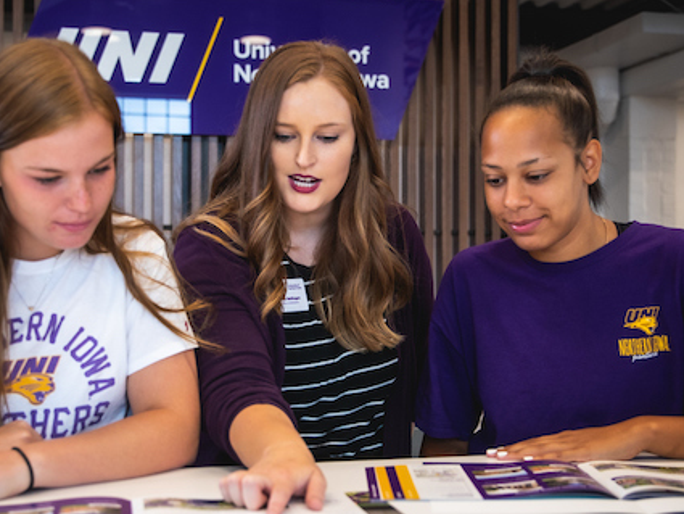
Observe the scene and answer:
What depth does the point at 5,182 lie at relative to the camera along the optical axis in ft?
4.44

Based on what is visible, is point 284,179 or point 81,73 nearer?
point 81,73

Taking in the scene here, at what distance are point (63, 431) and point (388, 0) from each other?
307cm

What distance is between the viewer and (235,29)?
3.74 m

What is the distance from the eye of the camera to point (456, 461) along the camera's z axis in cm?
143

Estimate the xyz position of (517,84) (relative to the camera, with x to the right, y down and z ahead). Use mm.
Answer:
(386, -380, 1786)

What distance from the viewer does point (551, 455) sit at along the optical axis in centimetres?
142

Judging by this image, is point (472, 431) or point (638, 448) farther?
point (472, 431)

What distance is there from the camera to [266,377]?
1.44 meters

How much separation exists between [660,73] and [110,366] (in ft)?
22.1

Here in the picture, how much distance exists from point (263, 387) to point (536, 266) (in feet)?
2.28

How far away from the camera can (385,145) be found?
4.05 m

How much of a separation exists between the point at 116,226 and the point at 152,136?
2311 mm

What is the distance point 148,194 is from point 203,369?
8.10ft

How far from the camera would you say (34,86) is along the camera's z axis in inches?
51.9

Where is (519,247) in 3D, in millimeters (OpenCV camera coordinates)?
(398, -21, 1812)

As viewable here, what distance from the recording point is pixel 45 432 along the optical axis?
1.36 metres

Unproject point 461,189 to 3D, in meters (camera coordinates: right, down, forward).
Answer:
(0.62, -0.35, 4.18)

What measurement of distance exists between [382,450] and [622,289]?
62cm

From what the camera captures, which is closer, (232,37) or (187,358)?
(187,358)

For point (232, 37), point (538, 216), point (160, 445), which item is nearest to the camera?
point (160, 445)

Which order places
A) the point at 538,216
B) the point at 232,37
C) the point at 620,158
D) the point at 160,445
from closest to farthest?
the point at 160,445
the point at 538,216
the point at 232,37
the point at 620,158

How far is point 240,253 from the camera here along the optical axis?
5.44 feet
